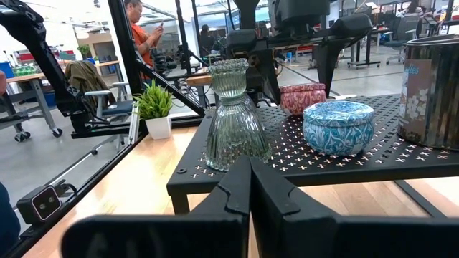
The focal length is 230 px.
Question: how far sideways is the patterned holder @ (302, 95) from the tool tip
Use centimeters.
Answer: 9.1 centimeters to the right

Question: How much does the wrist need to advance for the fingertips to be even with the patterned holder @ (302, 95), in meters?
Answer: around 0.225 meters

